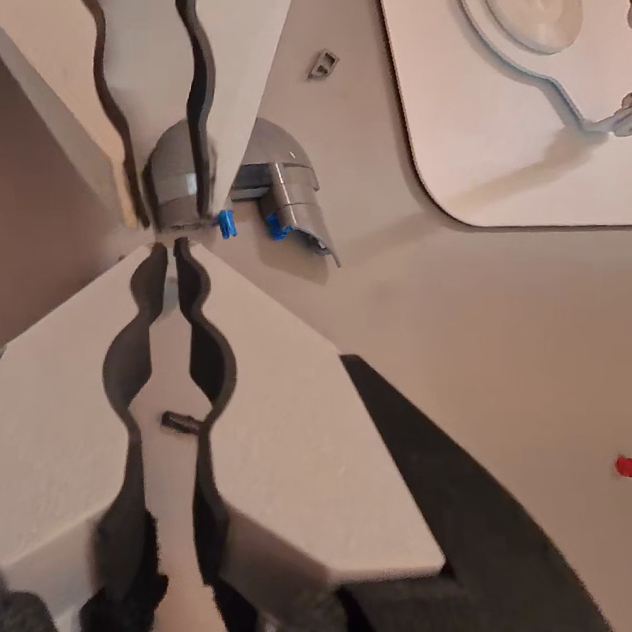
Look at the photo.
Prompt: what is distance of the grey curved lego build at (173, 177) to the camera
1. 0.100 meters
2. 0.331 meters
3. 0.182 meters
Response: 3

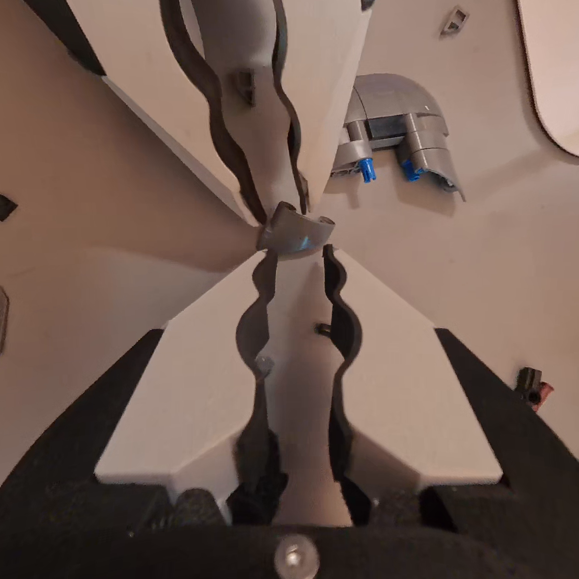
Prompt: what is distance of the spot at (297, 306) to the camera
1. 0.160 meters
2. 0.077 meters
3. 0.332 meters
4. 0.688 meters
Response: 1

